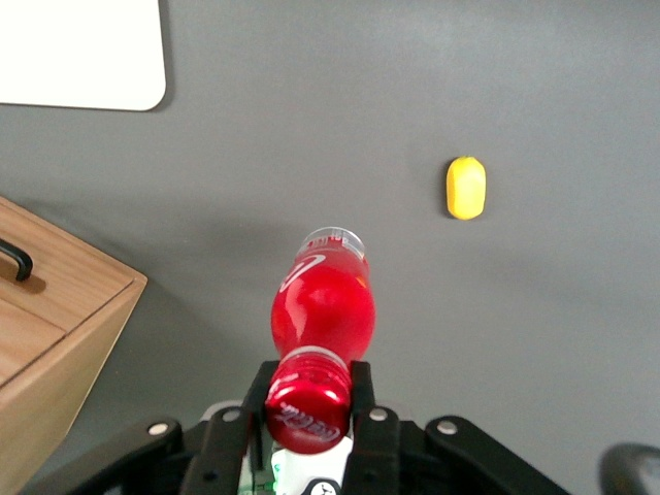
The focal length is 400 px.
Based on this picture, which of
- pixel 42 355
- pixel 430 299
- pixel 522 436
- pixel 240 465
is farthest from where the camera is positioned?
pixel 522 436

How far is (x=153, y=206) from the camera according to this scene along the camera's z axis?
1.834 feet

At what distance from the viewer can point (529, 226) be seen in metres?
0.564

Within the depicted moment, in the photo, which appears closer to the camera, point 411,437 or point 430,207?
point 411,437

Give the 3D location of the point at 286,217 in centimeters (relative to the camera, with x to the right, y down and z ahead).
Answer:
(-6.9, -4.3, 56.2)

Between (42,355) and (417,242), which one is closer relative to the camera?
(42,355)

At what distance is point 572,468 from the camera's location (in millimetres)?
726

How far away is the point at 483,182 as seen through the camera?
49.6cm

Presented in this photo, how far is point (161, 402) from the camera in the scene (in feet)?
2.230

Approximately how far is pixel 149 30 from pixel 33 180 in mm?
268

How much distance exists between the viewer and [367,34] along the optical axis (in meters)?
0.480

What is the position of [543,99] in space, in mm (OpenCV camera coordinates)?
(267, -190, 504)

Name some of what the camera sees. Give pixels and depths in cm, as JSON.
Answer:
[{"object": "bottle", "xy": [320, 309], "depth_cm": 17.1}]

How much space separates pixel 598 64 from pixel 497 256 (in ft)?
0.895

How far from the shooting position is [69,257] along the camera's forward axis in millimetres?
533

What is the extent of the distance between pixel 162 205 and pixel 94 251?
0.126 meters

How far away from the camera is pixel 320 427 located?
120 mm

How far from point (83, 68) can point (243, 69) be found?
0.659 ft
